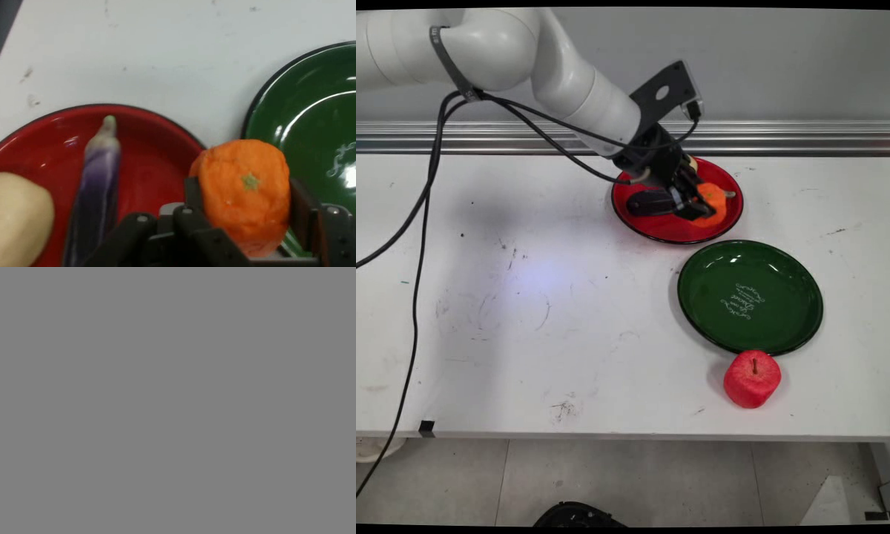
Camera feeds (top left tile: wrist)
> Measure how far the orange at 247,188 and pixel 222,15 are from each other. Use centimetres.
roughly 28.4 cm
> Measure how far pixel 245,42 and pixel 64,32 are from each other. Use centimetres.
roughly 19.6 cm
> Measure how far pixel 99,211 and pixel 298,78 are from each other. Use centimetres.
roughly 20.2 cm
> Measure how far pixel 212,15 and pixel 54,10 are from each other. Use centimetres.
roughly 17.8 cm
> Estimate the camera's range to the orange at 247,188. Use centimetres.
roughly 16.7 cm
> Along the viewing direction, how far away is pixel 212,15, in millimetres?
roughly 411 mm
